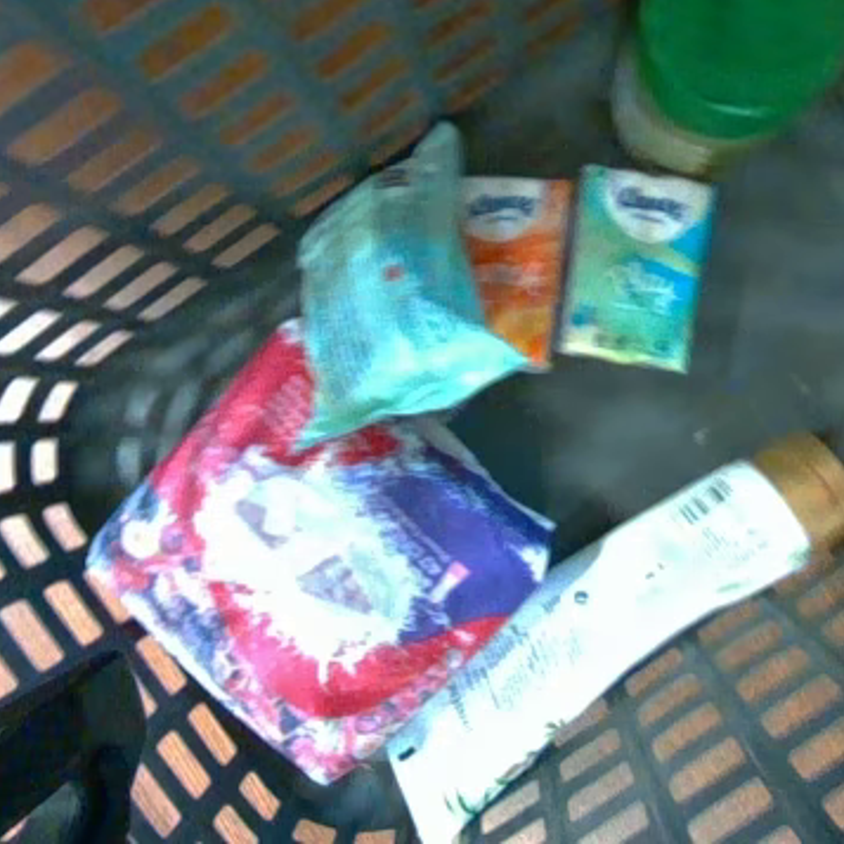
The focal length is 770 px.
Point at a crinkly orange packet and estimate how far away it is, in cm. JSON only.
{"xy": [514, 218], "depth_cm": 30.0}
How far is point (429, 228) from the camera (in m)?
0.27
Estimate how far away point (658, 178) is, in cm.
29.6
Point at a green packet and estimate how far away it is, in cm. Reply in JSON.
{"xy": [646, 213], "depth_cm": 29.4}
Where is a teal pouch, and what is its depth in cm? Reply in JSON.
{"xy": [405, 348], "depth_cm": 23.8}
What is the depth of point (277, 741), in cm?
27.9
